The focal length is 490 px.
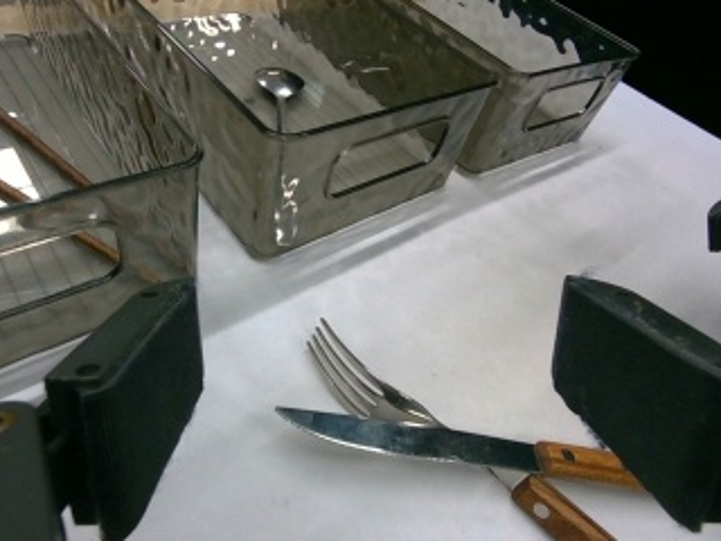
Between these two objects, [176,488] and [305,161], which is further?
[305,161]

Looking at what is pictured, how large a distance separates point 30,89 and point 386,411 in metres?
0.289

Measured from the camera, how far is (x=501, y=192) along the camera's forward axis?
13.34 inches

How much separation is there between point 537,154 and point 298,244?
228mm

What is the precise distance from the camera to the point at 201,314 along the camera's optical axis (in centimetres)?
21.8

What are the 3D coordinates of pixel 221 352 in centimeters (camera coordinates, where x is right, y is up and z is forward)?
(-6.0, -3.5, 20.7)

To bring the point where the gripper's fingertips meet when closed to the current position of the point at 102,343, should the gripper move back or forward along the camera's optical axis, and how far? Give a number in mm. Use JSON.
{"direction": "back", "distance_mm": 43}

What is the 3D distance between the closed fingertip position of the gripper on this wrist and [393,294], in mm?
141

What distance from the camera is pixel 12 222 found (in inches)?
5.41

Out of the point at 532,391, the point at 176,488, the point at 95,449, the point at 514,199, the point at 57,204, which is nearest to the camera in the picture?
the point at 95,449

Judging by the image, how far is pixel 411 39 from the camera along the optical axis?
1.036 ft

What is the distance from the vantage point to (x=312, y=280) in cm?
24.6

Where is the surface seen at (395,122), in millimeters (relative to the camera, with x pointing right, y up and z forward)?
(16, 69, 230)

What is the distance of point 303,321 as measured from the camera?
0.750 ft

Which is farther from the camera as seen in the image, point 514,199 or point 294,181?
point 514,199

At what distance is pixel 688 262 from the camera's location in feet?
1.108

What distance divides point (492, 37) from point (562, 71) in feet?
0.560

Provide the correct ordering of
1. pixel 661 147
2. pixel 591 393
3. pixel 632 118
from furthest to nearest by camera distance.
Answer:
pixel 632 118, pixel 661 147, pixel 591 393

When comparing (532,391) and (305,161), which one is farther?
(532,391)

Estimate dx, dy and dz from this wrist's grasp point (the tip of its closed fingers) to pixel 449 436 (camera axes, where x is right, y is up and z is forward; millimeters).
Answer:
(29, -58, 78)

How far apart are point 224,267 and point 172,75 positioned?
9.8cm

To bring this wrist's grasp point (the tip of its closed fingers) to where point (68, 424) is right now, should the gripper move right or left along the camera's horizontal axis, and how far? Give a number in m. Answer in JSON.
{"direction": "left", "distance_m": 0.044}

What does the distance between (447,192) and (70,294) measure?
9.03 inches

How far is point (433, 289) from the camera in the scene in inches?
10.33

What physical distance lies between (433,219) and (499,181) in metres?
0.076

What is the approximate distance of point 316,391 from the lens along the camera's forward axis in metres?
0.206

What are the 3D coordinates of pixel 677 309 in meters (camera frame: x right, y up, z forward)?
(0.190, -0.024, 0.300)
